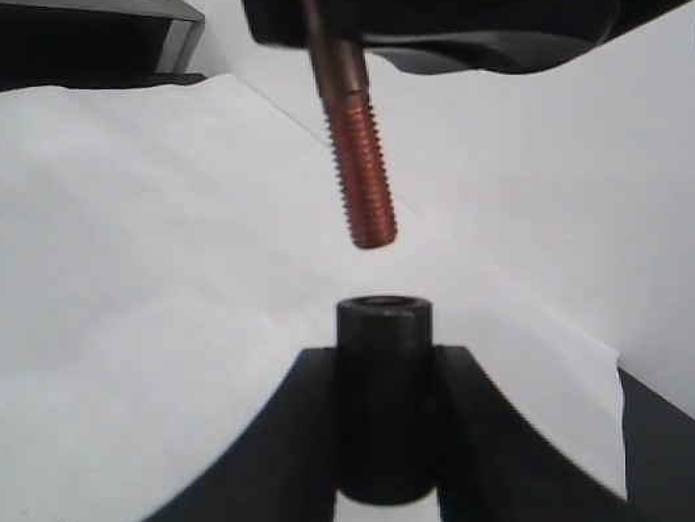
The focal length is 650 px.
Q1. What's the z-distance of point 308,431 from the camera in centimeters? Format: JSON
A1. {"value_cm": 9}

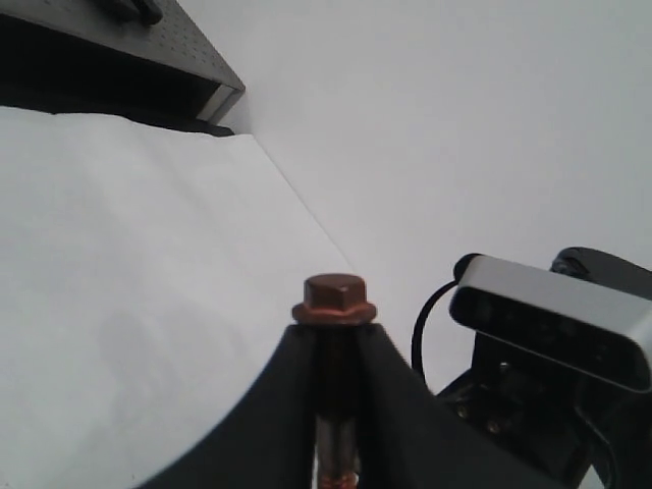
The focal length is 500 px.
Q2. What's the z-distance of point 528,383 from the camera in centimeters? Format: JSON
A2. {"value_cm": 21}

